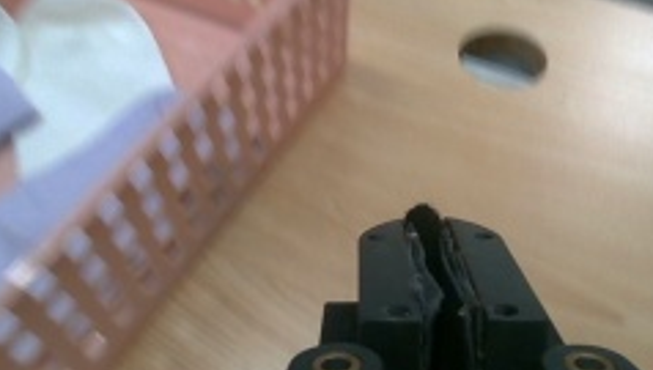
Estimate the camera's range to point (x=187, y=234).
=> 24.3 cm.
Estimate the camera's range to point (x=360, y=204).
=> 27.6 cm.
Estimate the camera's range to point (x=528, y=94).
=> 31.5 cm.
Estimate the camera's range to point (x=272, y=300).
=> 24.7 cm.
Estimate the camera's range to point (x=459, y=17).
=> 35.7 cm.
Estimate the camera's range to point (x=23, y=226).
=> 26.3 cm.
